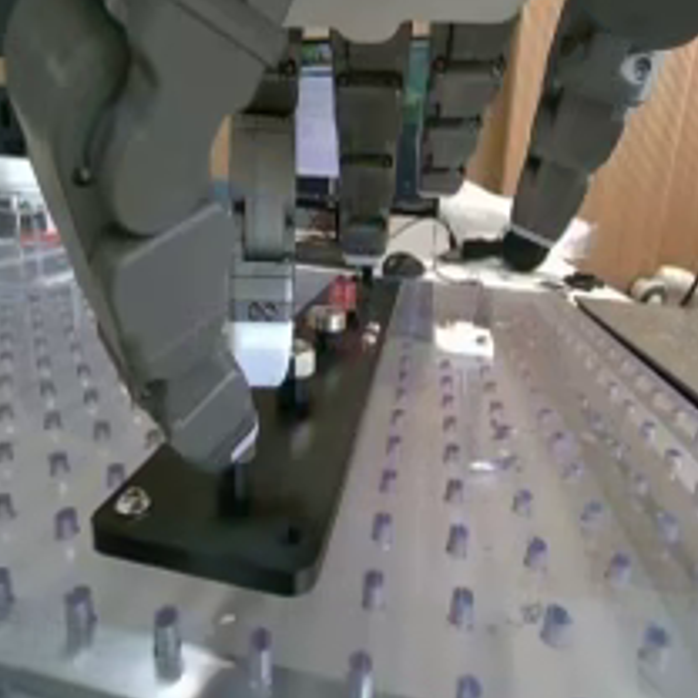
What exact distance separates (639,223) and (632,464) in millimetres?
2774

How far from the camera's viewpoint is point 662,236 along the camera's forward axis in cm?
251.2

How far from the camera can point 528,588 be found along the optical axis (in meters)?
0.132

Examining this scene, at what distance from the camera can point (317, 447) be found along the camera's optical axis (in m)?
0.179

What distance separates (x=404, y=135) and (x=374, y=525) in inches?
42.62

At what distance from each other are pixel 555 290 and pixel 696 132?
2.187 metres

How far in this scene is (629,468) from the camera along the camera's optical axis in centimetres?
19.4

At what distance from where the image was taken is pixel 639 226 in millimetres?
2495

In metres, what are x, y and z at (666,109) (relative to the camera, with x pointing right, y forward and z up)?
(1.641, 2.376, 0.937)

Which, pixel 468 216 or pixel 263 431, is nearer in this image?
pixel 263 431

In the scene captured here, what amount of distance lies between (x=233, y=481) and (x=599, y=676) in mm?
112

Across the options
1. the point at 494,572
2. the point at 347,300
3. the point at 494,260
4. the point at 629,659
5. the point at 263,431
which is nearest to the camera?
the point at 629,659

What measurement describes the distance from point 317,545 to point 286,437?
0.057m

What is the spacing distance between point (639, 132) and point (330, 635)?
113.83 inches

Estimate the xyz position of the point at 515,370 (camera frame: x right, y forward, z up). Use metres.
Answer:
(0.104, 0.287, -0.010)

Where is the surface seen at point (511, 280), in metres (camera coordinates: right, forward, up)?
(0.346, 0.980, 0.110)

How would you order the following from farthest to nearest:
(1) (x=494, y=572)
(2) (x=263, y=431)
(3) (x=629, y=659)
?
(2) (x=263, y=431), (1) (x=494, y=572), (3) (x=629, y=659)

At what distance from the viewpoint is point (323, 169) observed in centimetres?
120.4

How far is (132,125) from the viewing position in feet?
0.200

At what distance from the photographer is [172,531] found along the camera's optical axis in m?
0.132

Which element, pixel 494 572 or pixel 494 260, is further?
pixel 494 260

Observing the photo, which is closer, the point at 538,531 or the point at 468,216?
the point at 538,531

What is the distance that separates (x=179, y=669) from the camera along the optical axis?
0.104m
